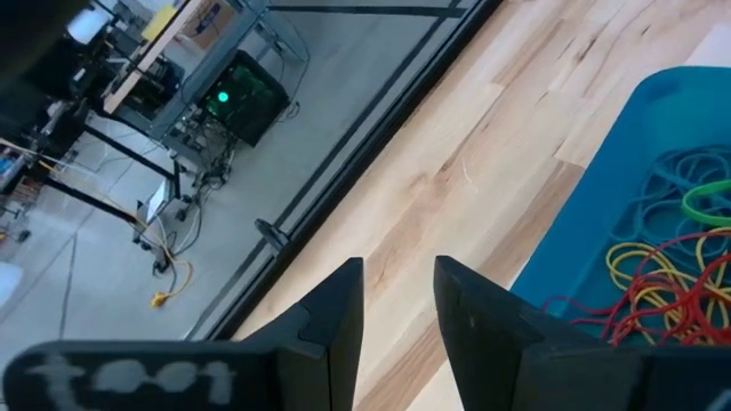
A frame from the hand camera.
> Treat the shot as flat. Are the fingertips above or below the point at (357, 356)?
above
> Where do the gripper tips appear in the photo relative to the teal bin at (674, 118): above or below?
below
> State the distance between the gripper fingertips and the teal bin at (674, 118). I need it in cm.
24 cm
